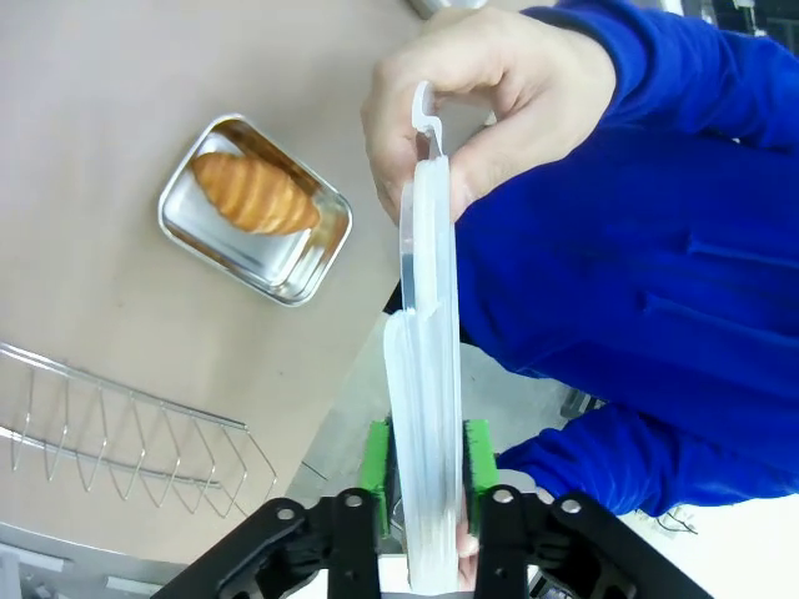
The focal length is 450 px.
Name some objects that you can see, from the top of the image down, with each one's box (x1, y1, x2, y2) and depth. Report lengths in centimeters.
- metal tray: [159, 114, 352, 306], 49.6 cm
- croissant: [191, 152, 320, 235], 40.4 cm
- metal wire rack: [0, 342, 277, 518], 35.3 cm

